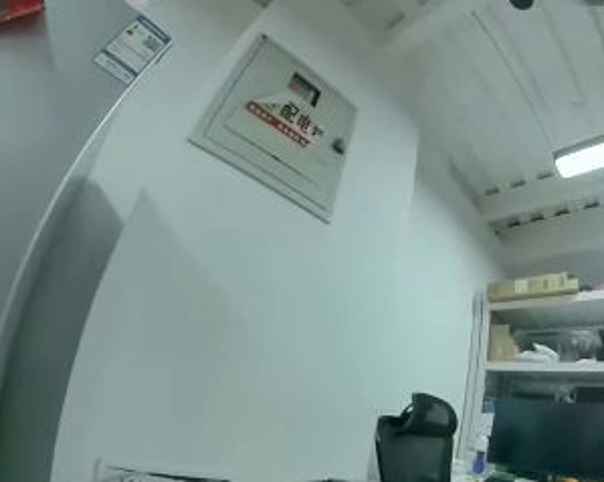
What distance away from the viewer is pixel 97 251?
760mm

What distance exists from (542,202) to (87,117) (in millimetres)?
2593

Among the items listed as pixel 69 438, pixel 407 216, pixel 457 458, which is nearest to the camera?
pixel 69 438

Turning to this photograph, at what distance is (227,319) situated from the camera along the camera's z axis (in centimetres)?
70.8

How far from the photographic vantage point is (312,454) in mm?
705

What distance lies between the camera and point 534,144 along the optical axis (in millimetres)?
1804

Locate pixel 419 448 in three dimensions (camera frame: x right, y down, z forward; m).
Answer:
(0.441, 0.769, 0.914)

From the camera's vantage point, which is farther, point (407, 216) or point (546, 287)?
point (546, 287)

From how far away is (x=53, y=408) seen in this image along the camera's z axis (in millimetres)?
563

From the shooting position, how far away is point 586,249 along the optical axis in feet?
6.169

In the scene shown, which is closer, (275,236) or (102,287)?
(102,287)

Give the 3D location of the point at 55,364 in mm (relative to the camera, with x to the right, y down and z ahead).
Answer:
(-621, 262, 614)

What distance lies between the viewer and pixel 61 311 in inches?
26.17

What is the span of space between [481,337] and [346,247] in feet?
4.525

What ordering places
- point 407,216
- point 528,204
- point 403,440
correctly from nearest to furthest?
point 403,440
point 407,216
point 528,204

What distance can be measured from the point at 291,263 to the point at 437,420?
0.856 meters

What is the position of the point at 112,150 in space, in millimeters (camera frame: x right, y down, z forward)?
(-501, -262, 781)

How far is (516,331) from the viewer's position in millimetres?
1621

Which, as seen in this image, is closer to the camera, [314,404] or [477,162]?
[314,404]

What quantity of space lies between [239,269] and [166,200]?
0.780 feet

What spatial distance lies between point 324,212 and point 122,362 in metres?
0.691

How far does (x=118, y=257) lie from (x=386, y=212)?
35.62 inches

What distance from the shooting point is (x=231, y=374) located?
26.35 inches
